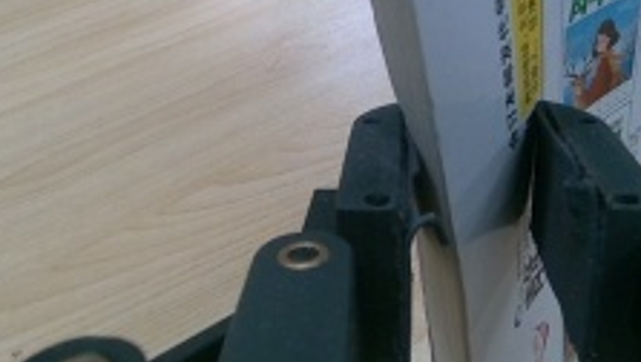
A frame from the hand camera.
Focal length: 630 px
**Question:** In this picture, how far from the camera is the tabletop at pixel x=87, y=64 in cm? Answer in JSON.
**Answer:** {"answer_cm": 32.3}

**Question:** How far from the camera would you say the spot at x=150, y=248 is in cm? Answer in JSON.
**Answer:** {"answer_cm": 24.1}

**Question:** Find the distance between the spot at x=248, y=225 and the camera. Give it in cm. Answer in JSON.
**Answer:** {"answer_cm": 24.4}

**Question:** Tell me the distance between the spot at x=96, y=173 and the tabletop at pixel x=87, y=64. Give it in cm. Answer in JSON.
**Answer:** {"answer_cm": 8.0}

**Question:** So how far away from us is the spot at x=96, y=173 in this picture in cm? Answer in JSON.
**Answer:** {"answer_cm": 27.0}

